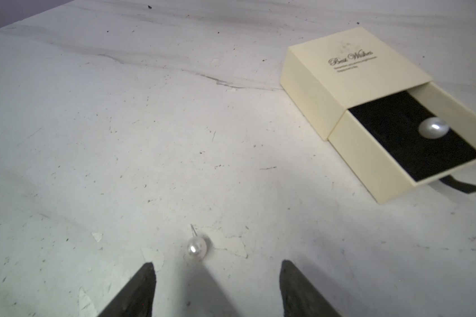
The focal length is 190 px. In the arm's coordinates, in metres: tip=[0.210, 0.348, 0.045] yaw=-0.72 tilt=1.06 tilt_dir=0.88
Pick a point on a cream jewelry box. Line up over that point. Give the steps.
Cream jewelry box: at (365, 97)
Spot straight below the gripper: (218, 278)
Error right in the image: about 0.108 m
Error up in the image: about 0.106 m
Image right, in the arm's axes = (cos(yaw), sin(yaw)) = (cos(-0.72), sin(-0.72)) = (0.752, -0.659)
Image up, in the arm's axes = (-sin(yaw), cos(yaw)) = (0.659, 0.752)
Move = error right * image right + error up * image up = 0.108 * (0.752, -0.659) + 0.106 * (0.659, 0.752) = (0.151, 0.009) m
Goal = tip + move = (0.210, 0.348) + (0.151, 0.009) = (0.361, 0.357) m
Length of the move = sqrt(0.151^2 + 0.009^2) = 0.151 m
Lined up to begin with (within 0.02 m)? 0.151 >= 0.02, so no
